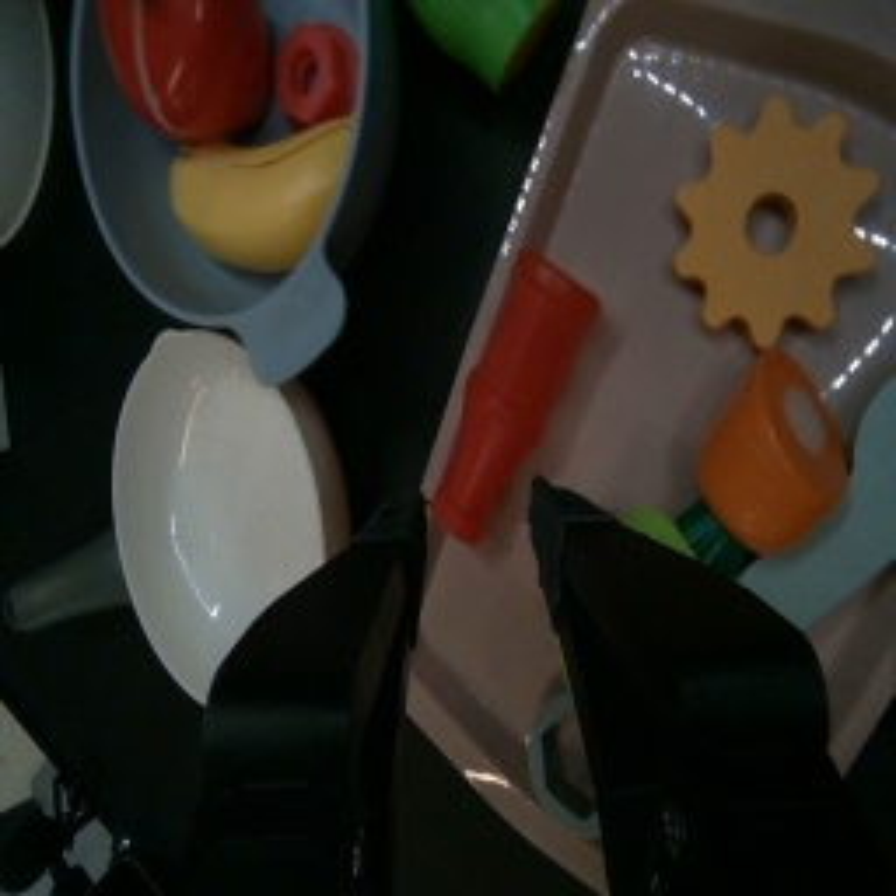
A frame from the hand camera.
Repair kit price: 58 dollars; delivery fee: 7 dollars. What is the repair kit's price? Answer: The repair kit's price is 58 dollars.
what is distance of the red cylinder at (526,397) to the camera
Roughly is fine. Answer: It's about 19 centimeters away.
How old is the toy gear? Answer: I can't tell its age from the photo.
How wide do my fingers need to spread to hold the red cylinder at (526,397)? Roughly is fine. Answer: Best guess: 3 centimeters.
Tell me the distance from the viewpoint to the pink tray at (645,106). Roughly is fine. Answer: The camera is 20 centimeters from the pink tray at (645,106).
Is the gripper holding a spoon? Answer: No, it isn't.
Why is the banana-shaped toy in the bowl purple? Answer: The banana-shaped toy in the bowl is actually yellow, not purple.
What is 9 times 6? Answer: 9 times 6 is 54.
